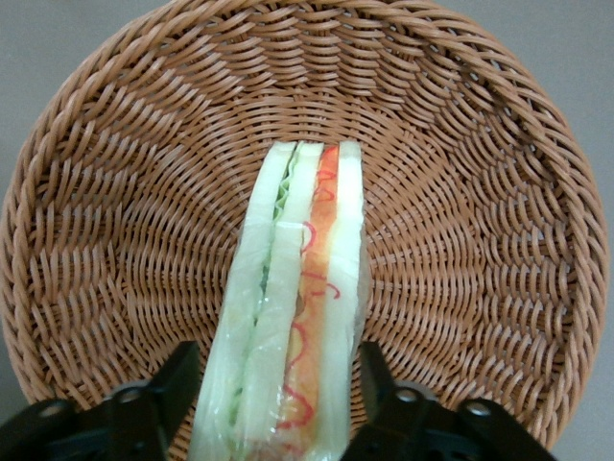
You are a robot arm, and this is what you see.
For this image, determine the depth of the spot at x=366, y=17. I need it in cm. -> It's 16.8 cm away.
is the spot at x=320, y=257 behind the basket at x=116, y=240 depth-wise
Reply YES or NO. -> NO
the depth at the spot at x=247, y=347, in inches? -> Somewhere near 4.9 in.
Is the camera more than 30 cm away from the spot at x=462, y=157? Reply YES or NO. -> NO
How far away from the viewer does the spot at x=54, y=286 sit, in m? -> I'd estimate 0.195 m.
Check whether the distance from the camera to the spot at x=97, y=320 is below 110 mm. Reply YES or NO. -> NO
